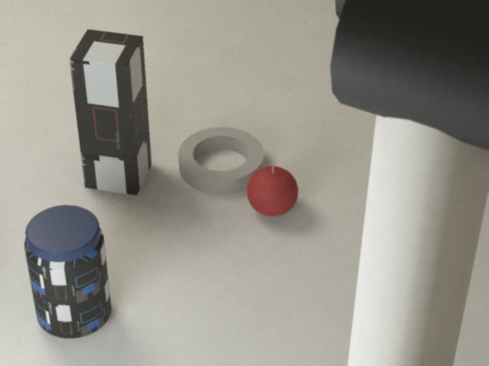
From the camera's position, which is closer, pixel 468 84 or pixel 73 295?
pixel 468 84

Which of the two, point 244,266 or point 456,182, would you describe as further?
point 244,266

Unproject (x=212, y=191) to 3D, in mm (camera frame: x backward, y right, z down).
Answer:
(-1447, -43, 11)

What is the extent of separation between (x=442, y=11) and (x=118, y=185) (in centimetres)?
92.4

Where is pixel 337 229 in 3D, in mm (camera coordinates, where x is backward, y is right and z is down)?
(-1399, 118, 59)

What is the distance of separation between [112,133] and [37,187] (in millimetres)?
149

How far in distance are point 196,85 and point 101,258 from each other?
498 millimetres

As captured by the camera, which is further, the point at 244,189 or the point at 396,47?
the point at 244,189

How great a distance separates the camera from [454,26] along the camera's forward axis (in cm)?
55.9

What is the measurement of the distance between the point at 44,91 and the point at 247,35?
33.8 centimetres

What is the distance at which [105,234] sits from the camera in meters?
1.390

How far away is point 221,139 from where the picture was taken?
151.2 centimetres

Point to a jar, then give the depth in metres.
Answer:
(68, 271), 1.181 metres

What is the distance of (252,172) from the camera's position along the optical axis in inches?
57.05

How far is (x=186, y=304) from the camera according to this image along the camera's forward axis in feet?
4.258

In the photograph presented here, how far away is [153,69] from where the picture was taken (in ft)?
5.489

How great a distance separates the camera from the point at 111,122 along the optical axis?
137.6 cm

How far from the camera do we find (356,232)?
1.394 meters

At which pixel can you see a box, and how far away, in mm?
(111, 110), 1364 mm
